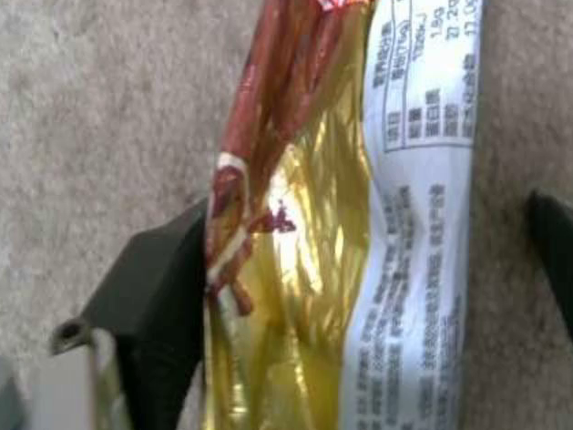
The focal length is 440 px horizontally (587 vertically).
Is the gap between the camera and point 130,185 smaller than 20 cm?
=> Yep
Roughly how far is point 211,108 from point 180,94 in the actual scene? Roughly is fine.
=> Roughly 1 cm.
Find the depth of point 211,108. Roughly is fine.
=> Maybe 14 cm.
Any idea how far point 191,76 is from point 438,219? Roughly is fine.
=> roughly 8 cm
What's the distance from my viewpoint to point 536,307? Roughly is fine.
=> 12 cm from the camera.
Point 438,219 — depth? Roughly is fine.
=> 10 cm, roughly.
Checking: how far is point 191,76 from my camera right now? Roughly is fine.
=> Close to 14 cm.
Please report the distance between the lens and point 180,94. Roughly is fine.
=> Depth: 14 cm.
